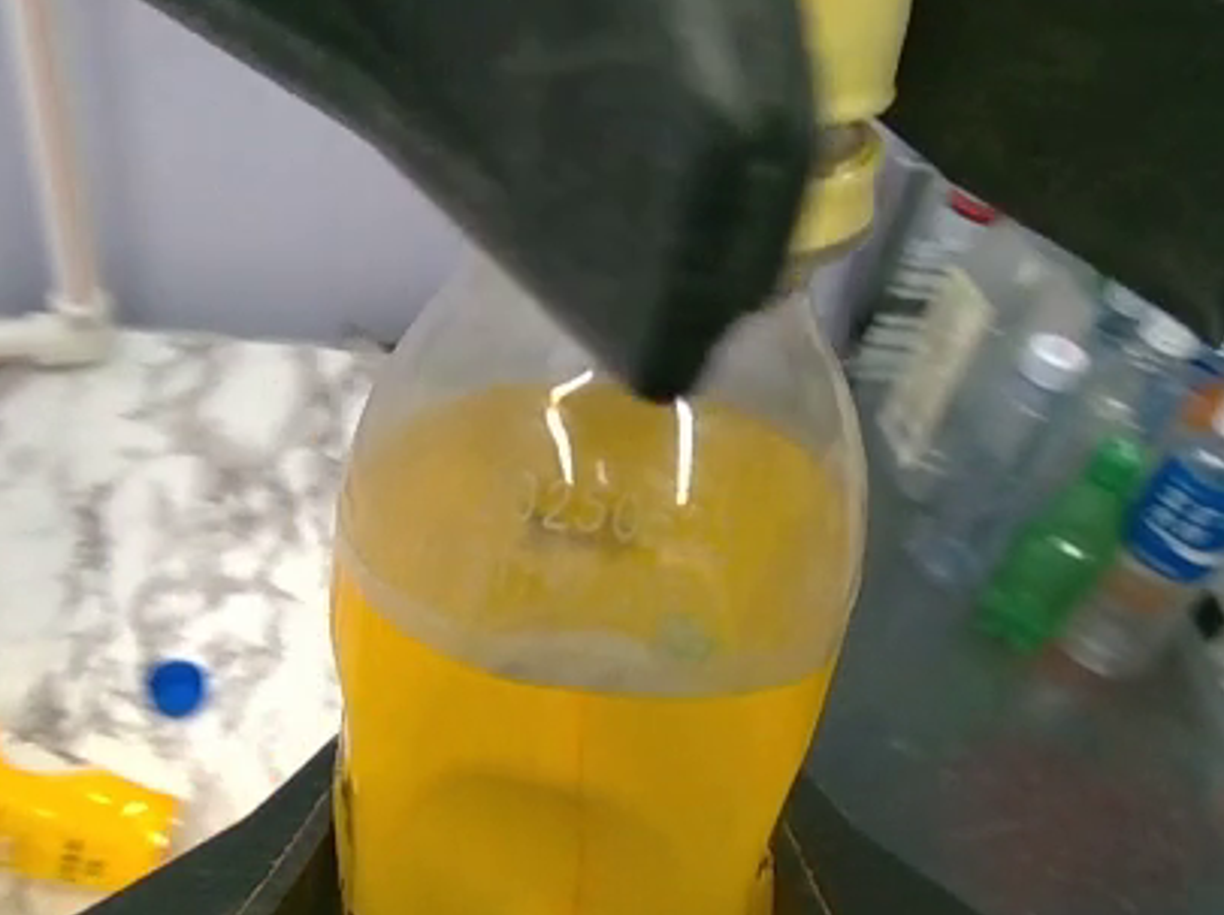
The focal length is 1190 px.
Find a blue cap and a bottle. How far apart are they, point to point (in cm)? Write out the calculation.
Blue cap: pixel (173, 680), depth ~ 62.6 cm
Bottle: pixel (1201, 505), depth ~ 66.8 cm
Gap across the image ~ 57.4 cm
Depth gap = 66.8 - 62.6 = 4.2 cm
Distance = sqrt(gap across the image**2 + depth gap**2) = sqrt(57.4**2 + 4.2**2) = 57.6 cm
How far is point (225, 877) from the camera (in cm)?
9.2
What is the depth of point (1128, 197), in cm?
6.1
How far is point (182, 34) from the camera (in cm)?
71.7
